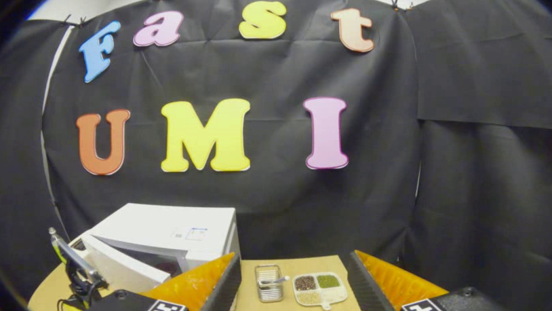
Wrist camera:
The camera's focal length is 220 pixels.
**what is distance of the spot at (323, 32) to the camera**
76.1 centimeters

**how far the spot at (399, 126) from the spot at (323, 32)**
55.4 centimeters

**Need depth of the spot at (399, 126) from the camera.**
80.2 centimeters

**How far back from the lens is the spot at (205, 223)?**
57.8 centimeters

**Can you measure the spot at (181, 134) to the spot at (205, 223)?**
40.3 centimeters

